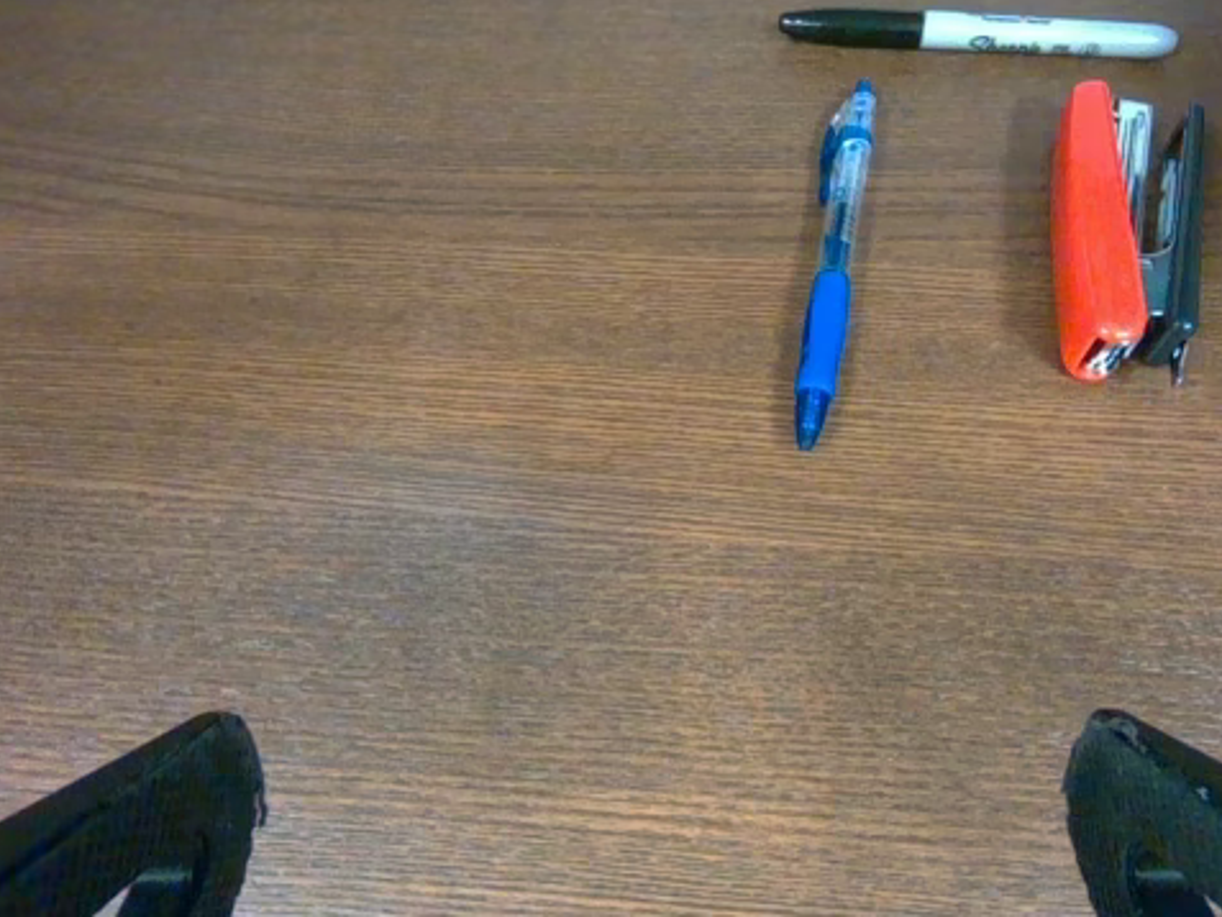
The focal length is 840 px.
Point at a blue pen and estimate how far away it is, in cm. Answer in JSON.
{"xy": [844, 152], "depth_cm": 26.7}
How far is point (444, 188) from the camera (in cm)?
28.2
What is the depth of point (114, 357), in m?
0.256
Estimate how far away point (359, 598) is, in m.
0.216
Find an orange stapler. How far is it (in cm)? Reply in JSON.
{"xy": [1128, 285], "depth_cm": 22.1}
